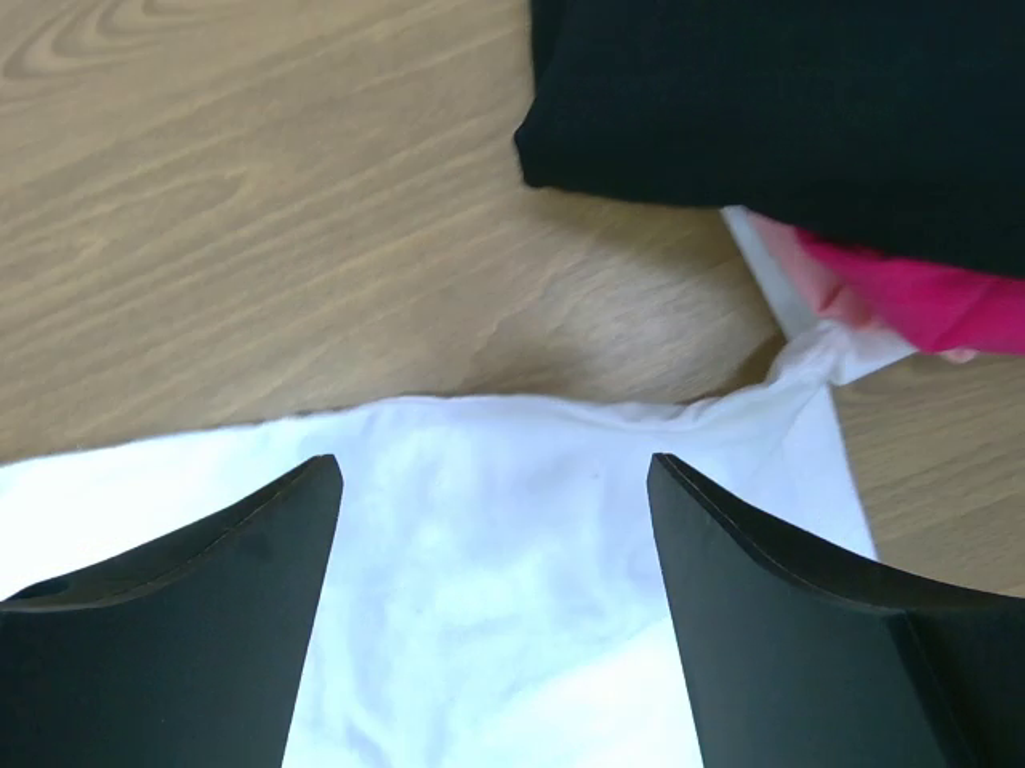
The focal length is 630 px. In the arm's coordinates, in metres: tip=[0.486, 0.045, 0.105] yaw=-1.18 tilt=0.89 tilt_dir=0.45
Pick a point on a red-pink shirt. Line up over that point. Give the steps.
Red-pink shirt: at (921, 296)
Spot straight below the gripper: (517, 444)
Error right in the image ~ 0.112 m
Error up in the image ~ 0.043 m
Image right, in the arm's axes = (cos(yaw), sin(yaw)) = (cos(-1.18), sin(-1.18)) = (0.381, -0.925)
Image up, in the arm's axes = (-sin(yaw), cos(yaw)) = (0.925, 0.381)
Move = error right * image right + error up * image up = 0.112 * (0.381, -0.925) + 0.043 * (0.925, 0.381) = (0.082, -0.087) m
Target = tip + move = (0.486, 0.045) + (0.082, -0.087) = (0.568, -0.042) m
Distance to move = sqrt(0.082**2 + (-0.087)**2) = 0.120 m
Already lined up (within 0.02 m)? 0.120 >= 0.02, so no
